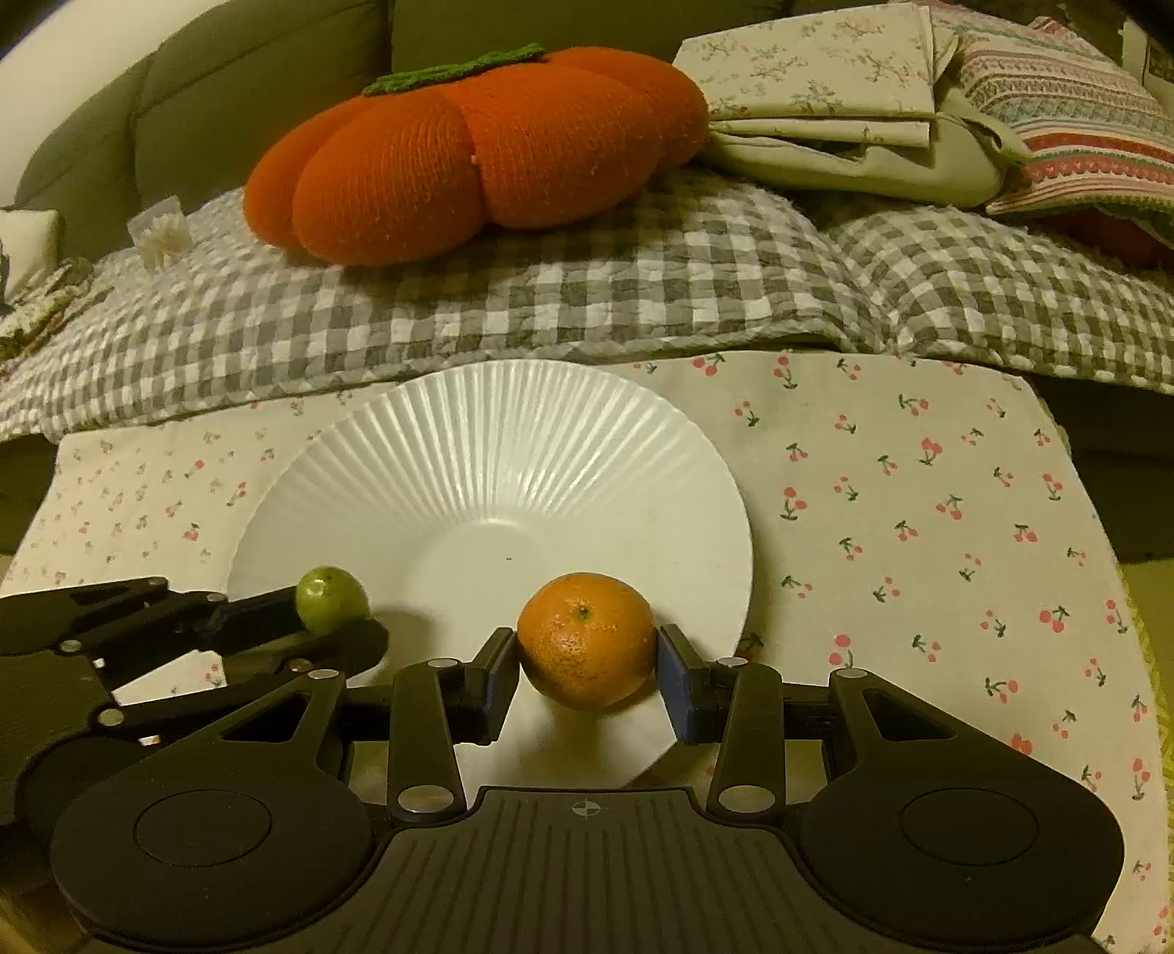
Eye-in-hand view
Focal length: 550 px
If someone claimed the orange pumpkin cushion at pixel [540, 144] is smaller than the large orange at pixel [585, 630], would they be in error?
Yes.
If the orange pumpkin cushion at pixel [540, 144] were used as a stand-in for the size of the green fruit at pixel [328, 601], would that underestimate or overestimate the size of the green fruit at pixel [328, 601]?
Overestimate.
If the wrist camera were rolled a half turn about its viewing axis before the shot, which side of the large orange at pixel [585, 630] would the green fruit at pixel [328, 601] appear on, left or right?
Right.
